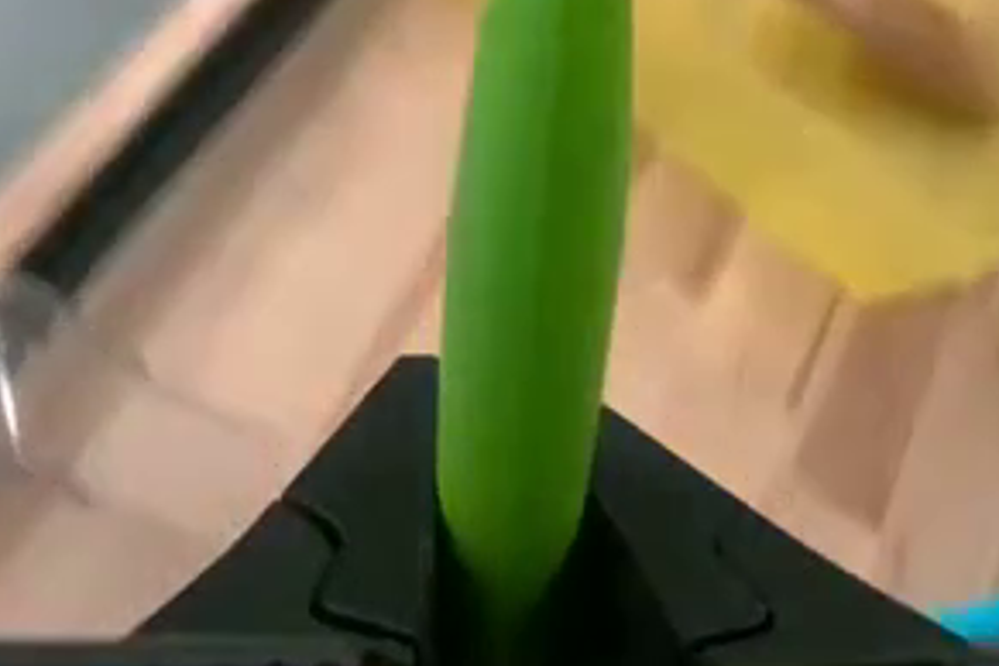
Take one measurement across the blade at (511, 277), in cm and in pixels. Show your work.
Actual span ~ 1.0 cm
Opposite edges: (447, 272), (615, 287)
Apparent span = sqrt((615 - 447)**2 + (287 - 272)**2) = 169 px
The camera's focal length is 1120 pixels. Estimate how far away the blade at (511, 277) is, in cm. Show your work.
Depth = focal length * actual span / apparent span = 1120 * 1.0 / 169 = 6.6 cm
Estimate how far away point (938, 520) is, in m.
0.403
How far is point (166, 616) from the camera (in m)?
0.062
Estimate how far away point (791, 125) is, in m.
0.405
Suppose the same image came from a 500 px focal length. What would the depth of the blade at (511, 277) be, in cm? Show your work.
Depth = focal length * actual span / apparent span = 500 * 1.0 / 169 = 3.0 cm
